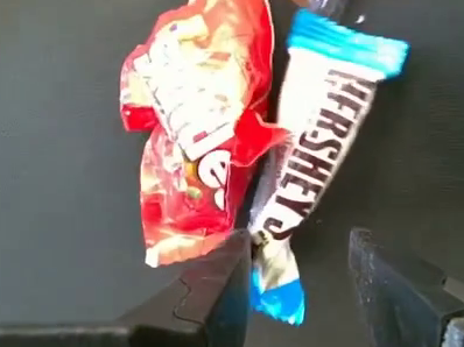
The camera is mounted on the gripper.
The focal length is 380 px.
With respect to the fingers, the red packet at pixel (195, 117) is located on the left.
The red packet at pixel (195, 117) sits 10.6 cm from the camera.
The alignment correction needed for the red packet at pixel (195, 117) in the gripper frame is 3.1 cm left and 3.5 cm up.
